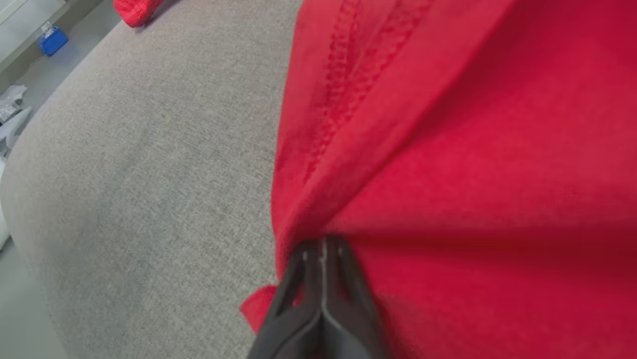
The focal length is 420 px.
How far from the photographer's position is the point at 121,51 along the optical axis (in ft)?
1.13

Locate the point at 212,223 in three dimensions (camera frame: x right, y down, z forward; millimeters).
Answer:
(-41, 17, 163)

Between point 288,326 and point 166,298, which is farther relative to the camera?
point 166,298

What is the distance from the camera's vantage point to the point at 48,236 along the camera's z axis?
0.24m

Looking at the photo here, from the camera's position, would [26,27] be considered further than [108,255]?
Yes

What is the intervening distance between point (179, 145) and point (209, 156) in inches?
1.12

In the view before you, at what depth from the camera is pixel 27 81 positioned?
1.78 m

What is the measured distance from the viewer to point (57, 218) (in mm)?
249

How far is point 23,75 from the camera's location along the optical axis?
1857mm

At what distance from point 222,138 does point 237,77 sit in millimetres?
39

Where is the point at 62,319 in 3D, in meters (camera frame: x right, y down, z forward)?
(-0.121, 0.066, 0.194)

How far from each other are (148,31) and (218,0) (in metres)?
0.08

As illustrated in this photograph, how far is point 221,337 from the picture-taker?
0.437 ft

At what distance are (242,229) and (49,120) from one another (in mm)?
292

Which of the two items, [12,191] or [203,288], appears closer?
[203,288]

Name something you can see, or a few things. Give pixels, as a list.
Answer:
- garment (582, 171)

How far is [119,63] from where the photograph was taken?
0.33 metres

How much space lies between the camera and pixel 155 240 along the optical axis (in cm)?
17.9
